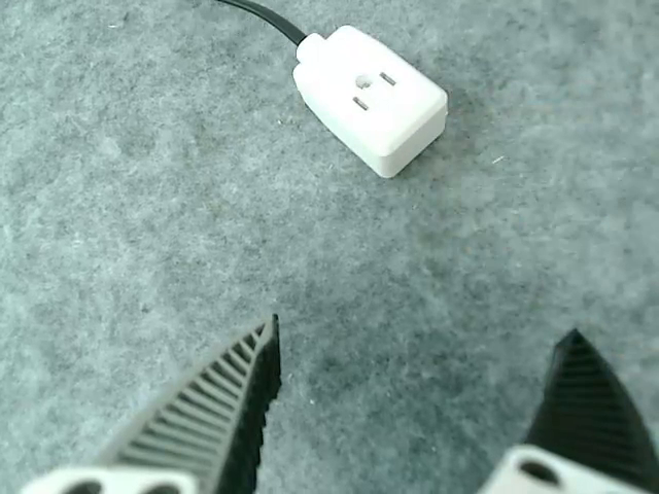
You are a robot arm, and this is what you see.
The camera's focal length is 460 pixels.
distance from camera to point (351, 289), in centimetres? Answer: 15 cm
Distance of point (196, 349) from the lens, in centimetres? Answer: 16 cm
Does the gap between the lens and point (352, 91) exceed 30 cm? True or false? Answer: False
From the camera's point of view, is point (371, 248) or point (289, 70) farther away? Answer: Point (289, 70)
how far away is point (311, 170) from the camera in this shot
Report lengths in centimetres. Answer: 17 cm
